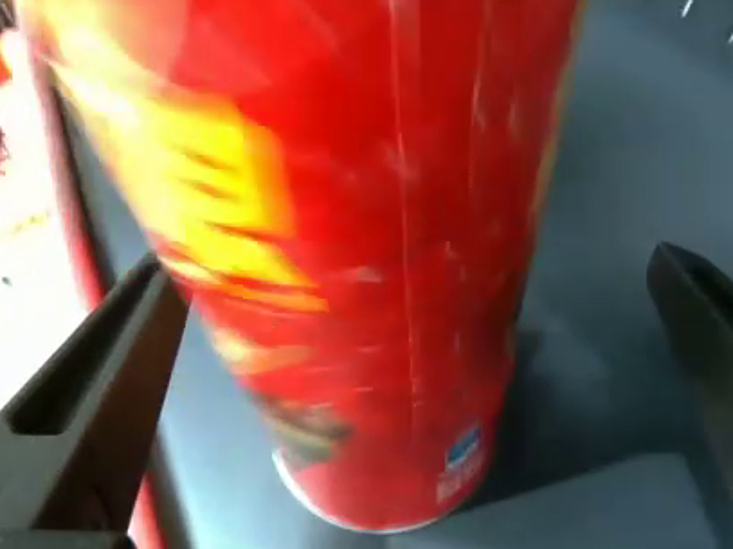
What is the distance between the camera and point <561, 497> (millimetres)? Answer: Close to 177 millimetres.
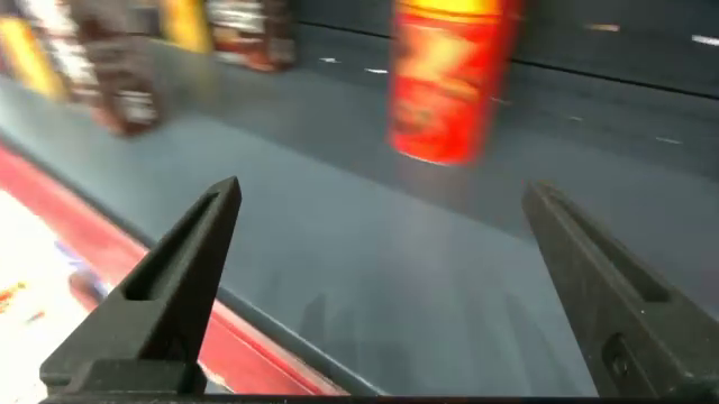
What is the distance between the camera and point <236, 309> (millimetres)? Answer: Close to 216 millimetres.
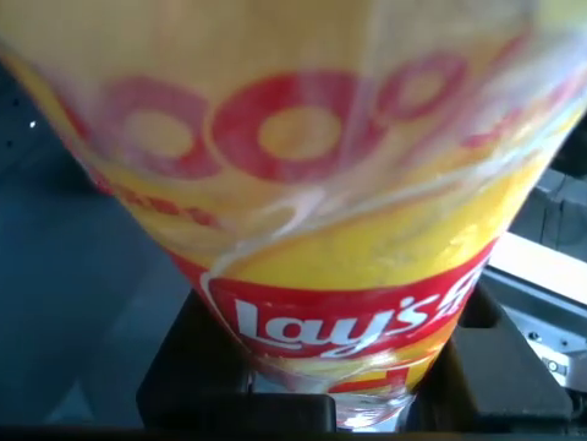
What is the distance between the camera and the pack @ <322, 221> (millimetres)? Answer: Close to 45 millimetres.
